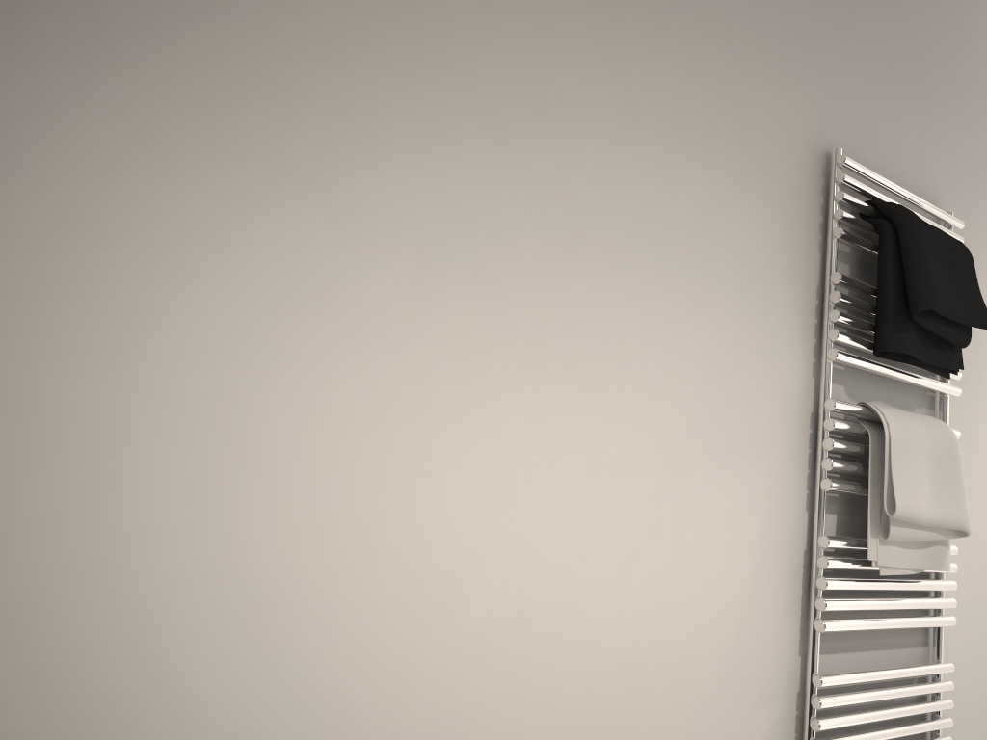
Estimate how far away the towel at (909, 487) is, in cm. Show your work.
Edge pixels: (910, 411), (915, 572)
Actual span ~ 30.1 cm
Apparent span = sqrt((915 - 910)**2 + (572 - 411)**2) = 161 px
Focal length ~ 850 px
Depth = focal length * actual span / apparent span = 850 * 30.1 / 161 = 158.9 cm
